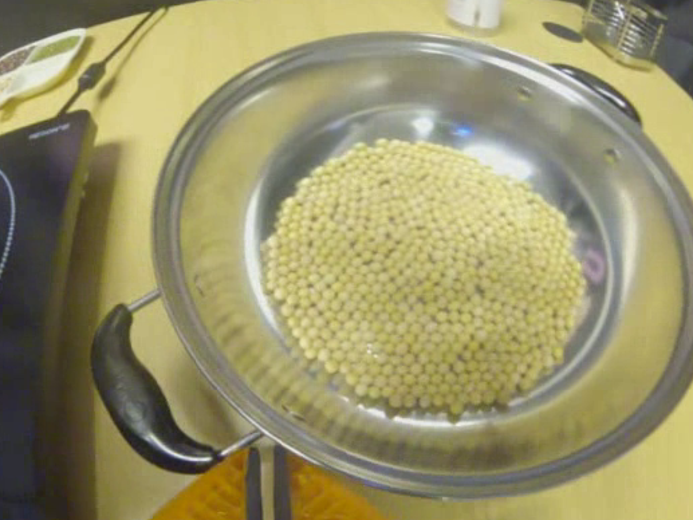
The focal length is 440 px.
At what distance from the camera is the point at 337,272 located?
23.7 cm

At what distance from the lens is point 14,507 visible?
0.378 ft

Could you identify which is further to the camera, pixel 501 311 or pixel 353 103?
pixel 353 103

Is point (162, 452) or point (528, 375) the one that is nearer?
point (162, 452)

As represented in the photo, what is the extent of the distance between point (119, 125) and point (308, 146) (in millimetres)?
189

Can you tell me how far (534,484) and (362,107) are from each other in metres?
0.263

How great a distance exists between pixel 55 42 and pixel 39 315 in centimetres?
49.0

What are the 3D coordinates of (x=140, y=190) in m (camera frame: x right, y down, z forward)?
(-0.147, -0.059, 0.282)

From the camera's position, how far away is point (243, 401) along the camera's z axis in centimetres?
14.0

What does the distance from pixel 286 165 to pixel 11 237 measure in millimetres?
176

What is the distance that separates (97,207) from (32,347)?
5.95 inches

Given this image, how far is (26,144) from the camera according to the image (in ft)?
0.772

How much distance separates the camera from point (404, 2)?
46.9cm

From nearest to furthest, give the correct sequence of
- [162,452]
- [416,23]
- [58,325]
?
1. [162,452]
2. [58,325]
3. [416,23]

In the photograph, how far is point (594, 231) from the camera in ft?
0.815

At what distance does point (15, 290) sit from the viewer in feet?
0.573

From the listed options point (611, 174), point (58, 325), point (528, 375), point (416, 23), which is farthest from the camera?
point (416, 23)

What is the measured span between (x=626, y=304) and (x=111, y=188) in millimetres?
361

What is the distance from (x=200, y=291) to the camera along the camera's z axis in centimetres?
17.3

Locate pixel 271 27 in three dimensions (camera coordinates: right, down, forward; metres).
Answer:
(-0.071, -0.302, 0.421)

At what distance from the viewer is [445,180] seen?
0.273 meters

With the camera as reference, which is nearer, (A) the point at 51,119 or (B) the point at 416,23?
(A) the point at 51,119

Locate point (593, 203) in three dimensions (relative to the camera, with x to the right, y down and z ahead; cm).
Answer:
(16.7, -4.4, 25.2)
